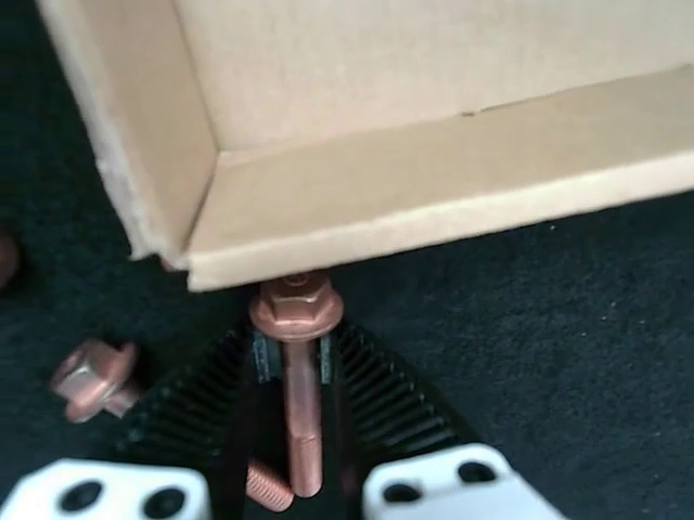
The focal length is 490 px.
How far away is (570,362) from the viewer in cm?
14.4

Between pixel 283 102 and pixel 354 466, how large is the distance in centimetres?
7.4

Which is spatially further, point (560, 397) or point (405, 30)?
point (560, 397)

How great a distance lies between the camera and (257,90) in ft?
0.350

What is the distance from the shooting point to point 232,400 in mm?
95

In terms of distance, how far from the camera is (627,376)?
5.76 inches

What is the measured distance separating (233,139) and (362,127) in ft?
0.096

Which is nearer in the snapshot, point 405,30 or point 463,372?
point 405,30

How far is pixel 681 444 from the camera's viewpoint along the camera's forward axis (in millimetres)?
160

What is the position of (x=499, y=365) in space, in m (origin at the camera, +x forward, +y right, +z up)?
(0.144, 0.047, -0.033)

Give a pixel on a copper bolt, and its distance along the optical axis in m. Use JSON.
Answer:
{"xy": [298, 379], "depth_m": 0.116}

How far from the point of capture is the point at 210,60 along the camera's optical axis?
0.340 ft

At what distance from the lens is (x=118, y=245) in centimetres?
11.9

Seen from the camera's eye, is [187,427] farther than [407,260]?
No

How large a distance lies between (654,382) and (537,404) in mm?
35

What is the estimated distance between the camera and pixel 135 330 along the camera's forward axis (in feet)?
0.425

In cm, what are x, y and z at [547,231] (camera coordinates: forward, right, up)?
(12.6, 5.3, 0.5)
